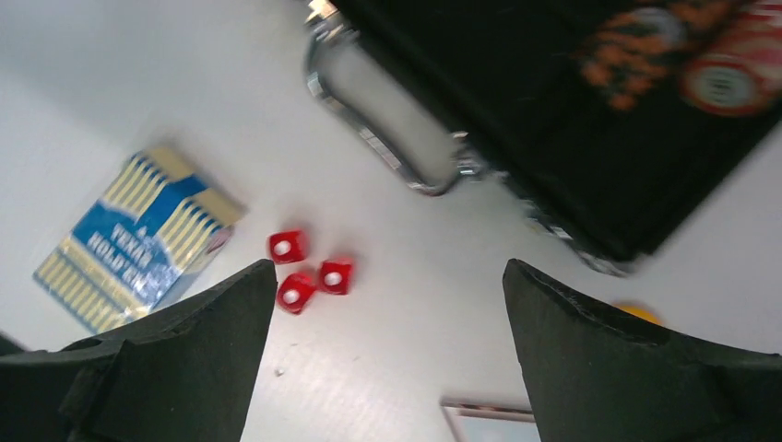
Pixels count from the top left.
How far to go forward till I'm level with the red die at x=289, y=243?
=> 47 mm.
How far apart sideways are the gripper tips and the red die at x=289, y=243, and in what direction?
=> 56 mm to the left.
